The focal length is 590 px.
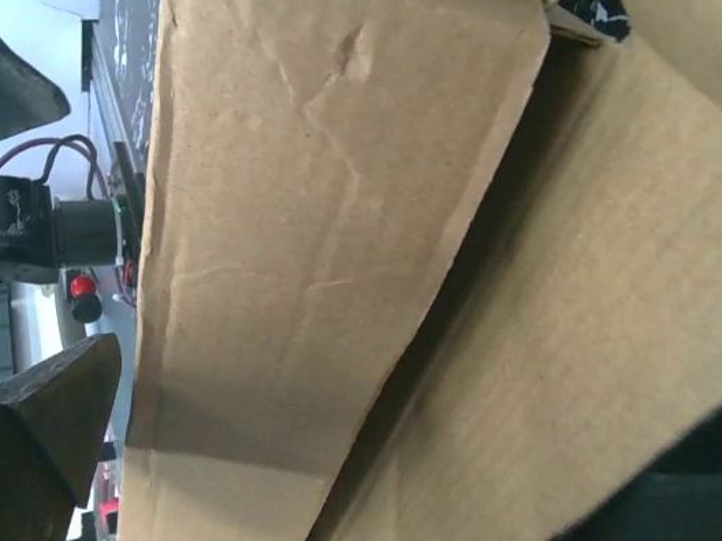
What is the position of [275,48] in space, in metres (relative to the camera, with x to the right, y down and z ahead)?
(-0.011, -0.029, 0.078)

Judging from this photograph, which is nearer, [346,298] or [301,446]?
[346,298]

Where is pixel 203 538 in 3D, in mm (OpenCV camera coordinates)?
(-40, 68, 144)

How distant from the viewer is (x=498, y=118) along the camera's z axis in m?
0.085

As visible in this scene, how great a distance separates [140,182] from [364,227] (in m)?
0.478

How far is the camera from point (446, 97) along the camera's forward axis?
0.083m

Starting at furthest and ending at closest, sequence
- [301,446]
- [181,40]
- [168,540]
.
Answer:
[168,540]
[301,446]
[181,40]

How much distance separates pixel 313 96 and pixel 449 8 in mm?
20

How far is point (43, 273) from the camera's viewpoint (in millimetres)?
475

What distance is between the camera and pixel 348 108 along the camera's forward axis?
83 mm

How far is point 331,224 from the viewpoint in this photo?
0.308 ft

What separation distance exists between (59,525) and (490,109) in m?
0.108

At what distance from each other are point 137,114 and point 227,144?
439mm

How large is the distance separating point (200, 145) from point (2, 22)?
0.702m

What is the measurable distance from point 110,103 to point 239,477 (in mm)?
555

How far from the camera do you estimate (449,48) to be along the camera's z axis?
79 millimetres

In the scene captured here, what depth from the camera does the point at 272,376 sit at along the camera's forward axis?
0.112 m

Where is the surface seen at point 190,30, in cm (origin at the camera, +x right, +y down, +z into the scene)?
(-2.2, -3.2, 7.6)

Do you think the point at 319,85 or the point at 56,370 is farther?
the point at 56,370

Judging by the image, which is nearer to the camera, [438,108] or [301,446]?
[438,108]

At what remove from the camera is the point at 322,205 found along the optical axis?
92mm

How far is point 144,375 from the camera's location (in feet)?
0.367

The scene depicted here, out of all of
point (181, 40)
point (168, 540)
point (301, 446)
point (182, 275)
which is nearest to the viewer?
point (181, 40)
